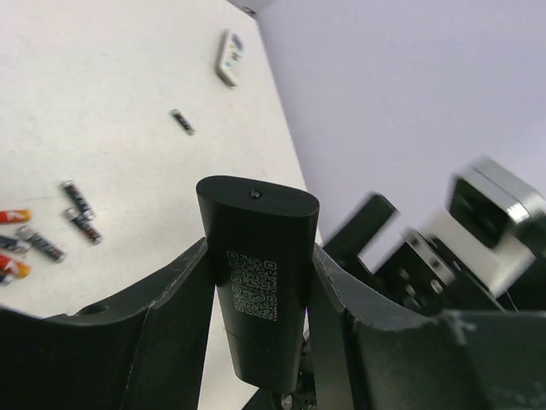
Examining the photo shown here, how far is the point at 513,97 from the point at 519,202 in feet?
1.961

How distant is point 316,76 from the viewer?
2.617ft

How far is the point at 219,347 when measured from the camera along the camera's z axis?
440 millimetres

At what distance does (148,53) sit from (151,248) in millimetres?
276

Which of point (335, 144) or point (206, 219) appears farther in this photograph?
point (335, 144)

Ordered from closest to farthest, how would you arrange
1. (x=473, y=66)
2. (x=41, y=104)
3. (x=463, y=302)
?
(x=463, y=302) → (x=41, y=104) → (x=473, y=66)

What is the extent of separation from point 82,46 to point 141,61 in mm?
84

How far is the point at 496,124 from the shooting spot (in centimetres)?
64.7

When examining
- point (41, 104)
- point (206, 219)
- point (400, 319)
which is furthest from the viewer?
point (41, 104)

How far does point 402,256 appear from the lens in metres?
0.238

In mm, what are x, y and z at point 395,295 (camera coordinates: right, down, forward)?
(89, 62, 240)

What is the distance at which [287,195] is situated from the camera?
0.395 feet

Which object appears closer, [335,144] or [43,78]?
[43,78]

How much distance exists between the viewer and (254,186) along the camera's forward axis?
0.124 meters

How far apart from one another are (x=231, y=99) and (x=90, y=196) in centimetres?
35.6

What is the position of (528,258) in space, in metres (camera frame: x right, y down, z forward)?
(0.147, 0.028, 0.189)

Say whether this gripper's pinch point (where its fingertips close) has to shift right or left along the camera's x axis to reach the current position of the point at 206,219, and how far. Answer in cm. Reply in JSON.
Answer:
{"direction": "left", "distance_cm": 1.9}

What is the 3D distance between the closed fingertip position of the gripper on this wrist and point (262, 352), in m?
0.054

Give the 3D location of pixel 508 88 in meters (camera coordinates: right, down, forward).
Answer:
(0.453, -0.229, 0.632)

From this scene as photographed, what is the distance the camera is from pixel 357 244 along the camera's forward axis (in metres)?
0.233

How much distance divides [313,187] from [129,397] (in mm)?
787

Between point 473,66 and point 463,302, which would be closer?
point 463,302

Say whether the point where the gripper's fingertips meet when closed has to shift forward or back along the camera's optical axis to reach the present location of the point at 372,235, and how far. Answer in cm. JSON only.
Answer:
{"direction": "forward", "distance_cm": 8.1}

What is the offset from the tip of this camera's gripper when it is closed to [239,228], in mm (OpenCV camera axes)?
(-6, -10, -31)

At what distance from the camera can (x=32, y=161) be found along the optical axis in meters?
0.301

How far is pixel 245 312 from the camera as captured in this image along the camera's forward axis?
0.147 m

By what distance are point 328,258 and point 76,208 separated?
29.0 centimetres
